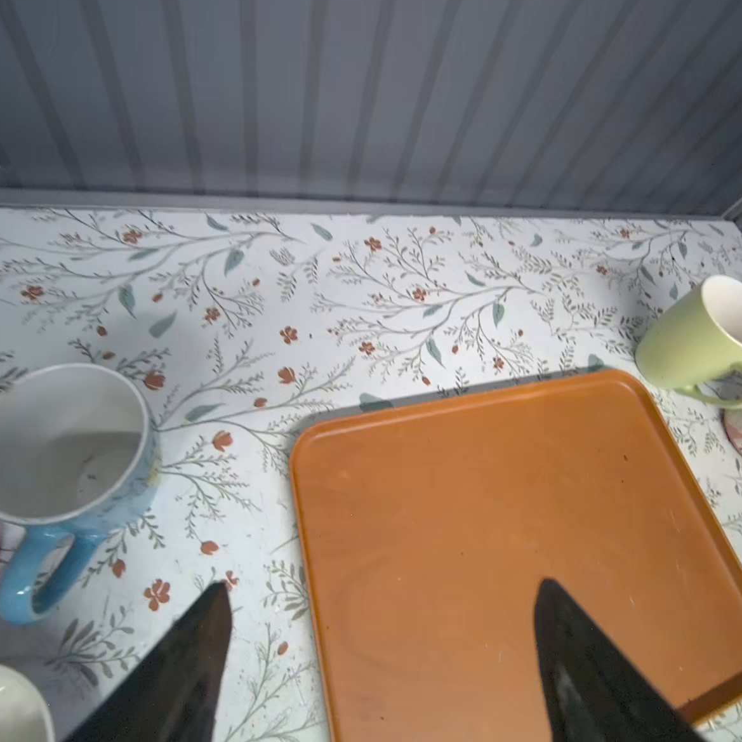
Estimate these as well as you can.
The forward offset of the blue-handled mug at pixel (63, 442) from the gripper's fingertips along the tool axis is 162 mm.
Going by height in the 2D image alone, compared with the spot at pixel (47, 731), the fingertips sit higher.
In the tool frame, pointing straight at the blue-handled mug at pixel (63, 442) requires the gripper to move down.
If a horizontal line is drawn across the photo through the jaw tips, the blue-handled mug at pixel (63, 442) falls above it.
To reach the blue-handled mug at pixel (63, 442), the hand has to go left.
